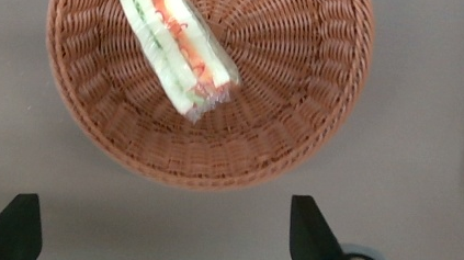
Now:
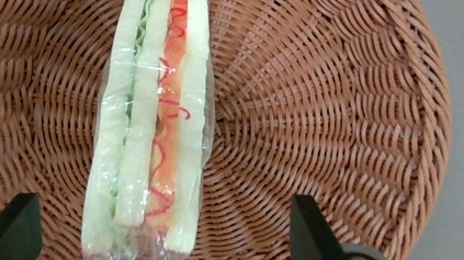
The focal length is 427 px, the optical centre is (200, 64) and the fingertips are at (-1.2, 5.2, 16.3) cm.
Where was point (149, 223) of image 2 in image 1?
[200, 80]
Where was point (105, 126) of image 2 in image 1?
[152, 59]
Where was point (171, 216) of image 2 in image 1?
[208, 70]
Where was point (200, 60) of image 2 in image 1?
out of view
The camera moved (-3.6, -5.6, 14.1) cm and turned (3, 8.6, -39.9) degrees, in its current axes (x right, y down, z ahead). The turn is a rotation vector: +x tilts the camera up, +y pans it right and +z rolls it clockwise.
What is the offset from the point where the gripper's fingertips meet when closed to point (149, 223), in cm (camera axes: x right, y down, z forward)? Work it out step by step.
In image 1: (200, 80)
Lens distortion: small
Without the rotation = (200, 80) rotated by (-3, -8.6, 39.9) degrees = (122, 76)
Shift in y = 76 - 223 = -147 px
Pixels from centre = 76 - 64 = 12 px
Depth = (focal length · move down - pixels from centre · move ahead) / shift = (427 · (-5.6) - 12 · 14.1) / (-147) = (-2391.2 - 169.2) / (-147) = -2560.4 / (-147) = 17.4 cm
Right of the camera = (x - centre x) · depth / focal length = (149 - 200) · 17.4 / 427 = -2.1 cm
Down from the camera = (y - centre y) · depth / focal length = (223 - 64) · 17.4 / 427 = 6.5 cm
From the fingertips = (right, down, depth) - fingertips = (-2.1, 6.5, 17.4) - (-1.2, 5.2, 16.3) = (-0.9, 1.3, 1.1) cm
Would closing now pinch that exact spot? maybe
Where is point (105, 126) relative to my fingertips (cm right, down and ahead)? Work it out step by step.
In image 1: (152, 59)
Lens distortion: small
Without the rotation = (152, 59) rotated by (-3, -8.6, 39.9) degrees = (98, 28)
Shift in y = 28 - 126 = -98 px
Pixels from centre = 28 - 64 = -36 px
Depth = (focal length · move down - pixels from centre · move ahead) / shift = (427 · (-5.6) - (-36) · 14.1) / (-98) = (-2391.2 - (-507.6)) / (-98) = -1883.6 / (-98) = 19.2 cm
Right of the camera = (x - centre x) · depth / focal length = (105 - 200) · 19.2 / 427 = -4.3 cm
Down from the camera = (y - centre y) · depth / focal length = (126 - 64) · 19.2 / 427 = 2.8 cm
From the fingertips = (right, down, depth) - fingertips = (-4.3, 2.8, 19.2) - (-1.2, 5.2, 16.3) = (-3.1, -2.4, 2.9) cm
Would closing now pinch that exact spot? no
